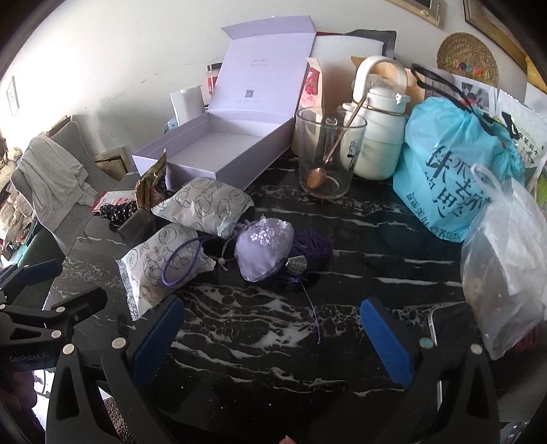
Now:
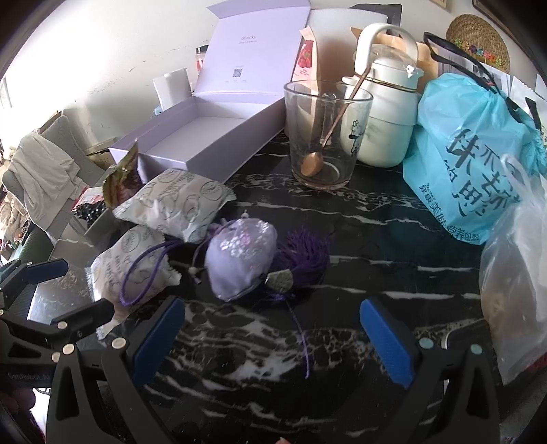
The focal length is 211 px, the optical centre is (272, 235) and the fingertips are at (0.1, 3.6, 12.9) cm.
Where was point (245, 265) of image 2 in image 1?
[271, 251]
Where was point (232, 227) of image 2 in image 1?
[257, 225]
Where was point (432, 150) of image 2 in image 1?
[416, 164]
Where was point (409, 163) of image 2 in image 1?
[398, 176]
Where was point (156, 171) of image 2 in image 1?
[182, 179]
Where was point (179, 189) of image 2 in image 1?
[212, 194]
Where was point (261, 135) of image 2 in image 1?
[273, 151]
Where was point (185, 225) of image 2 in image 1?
[219, 222]
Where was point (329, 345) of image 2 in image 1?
[335, 317]
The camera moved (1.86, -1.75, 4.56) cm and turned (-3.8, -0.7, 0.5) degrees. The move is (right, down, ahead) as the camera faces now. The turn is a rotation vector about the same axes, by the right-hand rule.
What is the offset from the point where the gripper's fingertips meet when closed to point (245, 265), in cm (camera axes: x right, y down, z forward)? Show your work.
Same point in image 1: (271, 251)
Lens distortion: small
Corrected for the turn = (271, 251) rotated by (3.8, 0.7, -0.5) degrees = (274, 237)
Parallax in x = 274 − 245 = 29 px
Pixels from centre = 274 − 272 = 2 px
Depth = (focal length × move right − pixels from centre × move ahead) ÷ parallax = (211 × 1.86 − 2 × 4.56) ÷ 29 = (392.46 − 9.12) ÷ 29 = 383.34 ÷ 29 = 13.2 cm
Right of the camera = (x − centre x) × depth ÷ focal length = (245 − 272) × 13.2 ÷ 211 = -1.7 cm
Down from the camera = (y − centre y) × depth ÷ focal length = (265 − 235) × 13.2 ÷ 211 = 1.9 cm
From the fingertips = (right, down, depth) − fingertips = (-1.7, 1.9, 13.2) − (0.1, 3.6, 12.9) = (-1.8, -1.7, 0.3) cm
Between the fingers? maybe
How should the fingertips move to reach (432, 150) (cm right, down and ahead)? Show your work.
Same point in image 1: (416, 164)
Lens distortion: too large to triangulate
Estimated depth ≈ 16.2 cm
Right of the camera ≈ 17.1 cm
Down from the camera ≈ -9.1 cm
From the fingertips = (right, down, depth) − fingertips = (17.1, -9.1, 16.2) − (0.1, 3.6, 12.9) = (17.0, -12.7, 3.3) cm
Between the fingers? no
